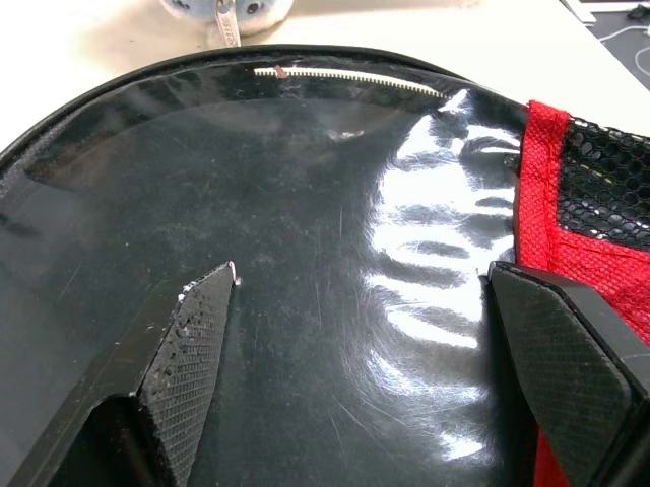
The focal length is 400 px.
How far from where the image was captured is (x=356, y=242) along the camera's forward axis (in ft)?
0.367

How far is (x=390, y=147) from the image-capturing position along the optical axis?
12.9cm

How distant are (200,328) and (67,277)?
51mm

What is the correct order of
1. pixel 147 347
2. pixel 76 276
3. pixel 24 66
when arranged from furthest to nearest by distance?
pixel 24 66 > pixel 76 276 > pixel 147 347

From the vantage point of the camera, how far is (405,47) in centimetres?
18.9

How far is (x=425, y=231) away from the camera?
0.113 m

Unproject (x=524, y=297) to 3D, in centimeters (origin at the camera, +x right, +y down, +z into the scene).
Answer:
(4.3, 1.1, 8.5)

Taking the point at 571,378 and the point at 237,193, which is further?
the point at 237,193

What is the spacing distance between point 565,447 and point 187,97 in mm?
147

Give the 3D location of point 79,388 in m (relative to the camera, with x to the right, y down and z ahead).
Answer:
(-0.037, 0.021, 0.060)

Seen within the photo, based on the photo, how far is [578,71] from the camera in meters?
0.183

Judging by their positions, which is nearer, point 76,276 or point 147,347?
point 147,347

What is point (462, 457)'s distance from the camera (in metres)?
0.083

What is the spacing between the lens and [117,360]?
0.062 m

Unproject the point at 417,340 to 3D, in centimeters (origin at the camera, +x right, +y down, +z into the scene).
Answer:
(2.3, 2.3, 9.7)

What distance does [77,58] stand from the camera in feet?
0.588

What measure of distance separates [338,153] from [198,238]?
0.169 feet

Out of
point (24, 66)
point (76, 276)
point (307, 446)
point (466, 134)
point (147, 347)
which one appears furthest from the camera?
point (24, 66)

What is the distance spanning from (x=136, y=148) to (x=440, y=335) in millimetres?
112

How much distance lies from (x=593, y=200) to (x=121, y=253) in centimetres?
13.6

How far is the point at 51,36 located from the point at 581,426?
0.250 meters

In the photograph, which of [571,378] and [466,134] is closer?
[571,378]

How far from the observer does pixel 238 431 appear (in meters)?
0.086
